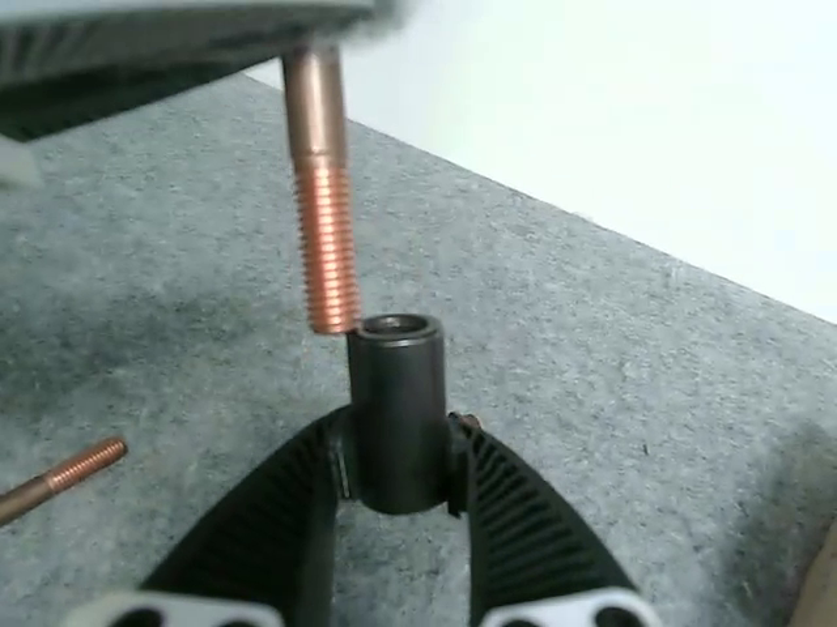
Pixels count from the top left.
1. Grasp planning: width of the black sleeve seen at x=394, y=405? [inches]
~0.7 in
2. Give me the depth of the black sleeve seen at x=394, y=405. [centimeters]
~11.1 cm
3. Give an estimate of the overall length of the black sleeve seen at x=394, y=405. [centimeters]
~4.0 cm
